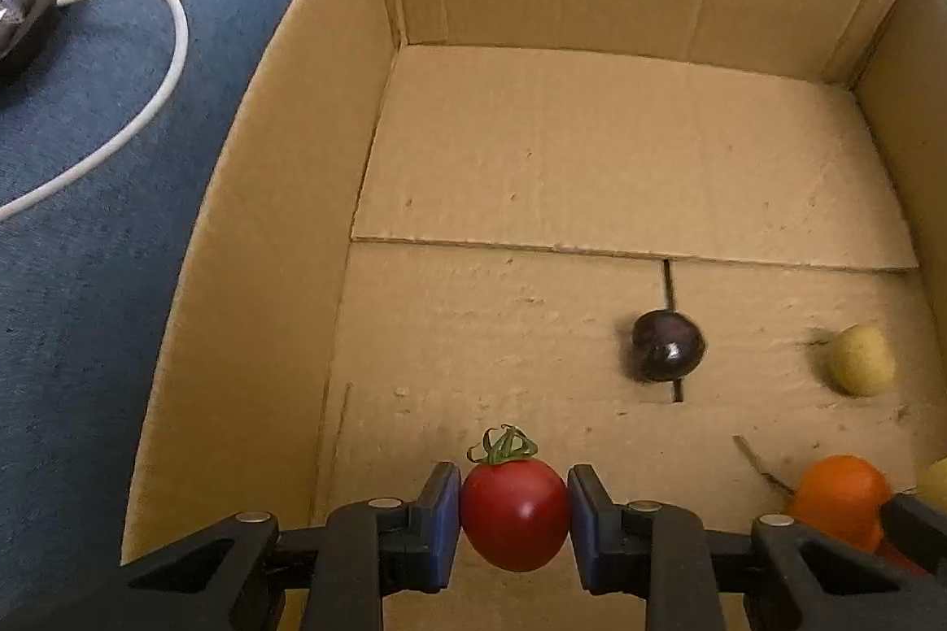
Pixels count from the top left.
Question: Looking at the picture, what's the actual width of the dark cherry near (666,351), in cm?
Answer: The dark cherry near (666,351): about 2.8 cm.

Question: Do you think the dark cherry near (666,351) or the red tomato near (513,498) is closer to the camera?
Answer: The red tomato is closer.

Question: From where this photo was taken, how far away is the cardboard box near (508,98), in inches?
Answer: About 11.2 in.

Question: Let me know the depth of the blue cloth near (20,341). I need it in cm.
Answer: Around 12.4 cm.

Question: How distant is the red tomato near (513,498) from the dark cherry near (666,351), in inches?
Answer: ~4.2 in

